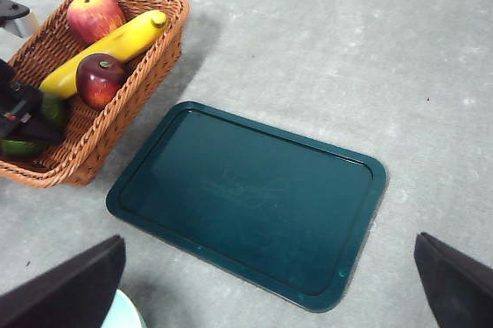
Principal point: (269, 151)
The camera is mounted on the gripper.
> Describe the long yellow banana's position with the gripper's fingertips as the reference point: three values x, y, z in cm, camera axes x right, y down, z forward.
(-16.4, -16.9, 35.7)
